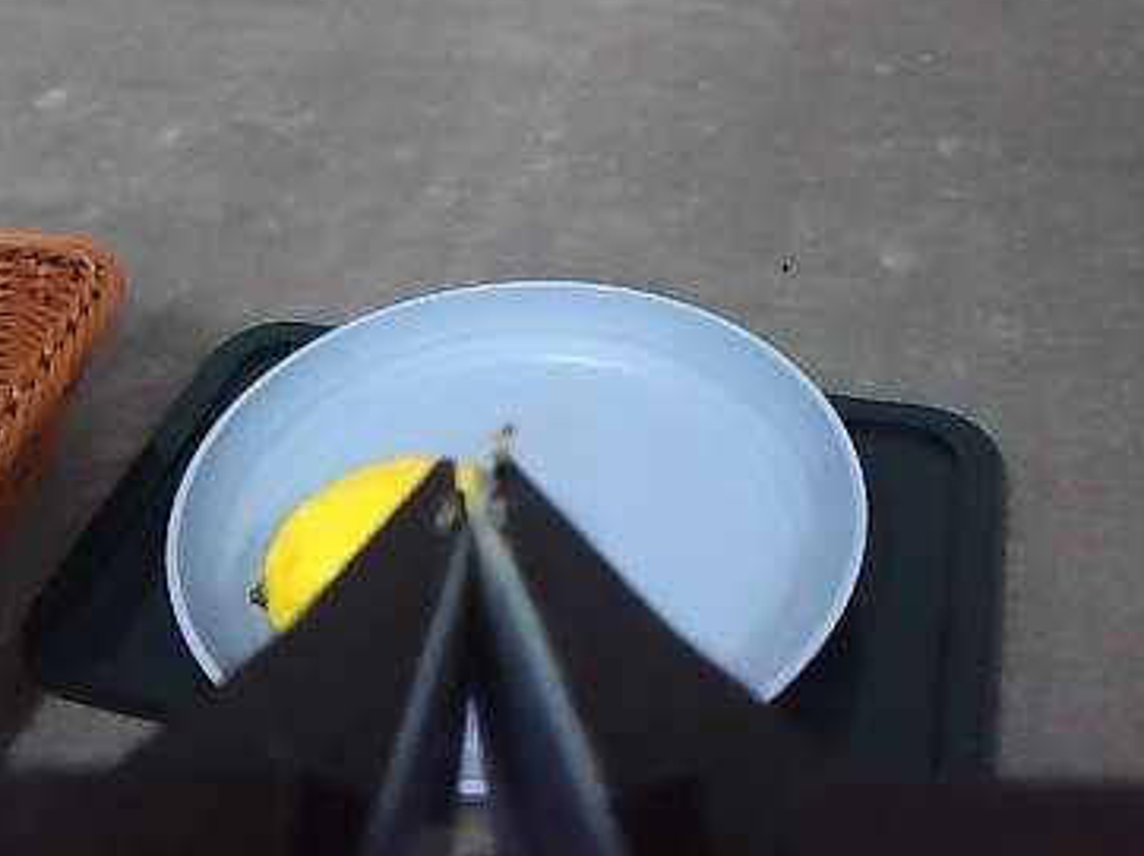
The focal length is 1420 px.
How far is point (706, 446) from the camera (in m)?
0.445
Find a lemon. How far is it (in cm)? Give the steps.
Location: (333, 525)
Edge pixels: (262, 601), (392, 459)
Span in the image = √((392 − 262)² + (601 − 459)²) = 193 px
Physical span ≈ 5.0 cm
Distance = focal length × physical span ÷ span in the image = 1420 × 5.0 ÷ 193 = 36.8 cm
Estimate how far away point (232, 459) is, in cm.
44.3
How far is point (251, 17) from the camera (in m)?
0.768
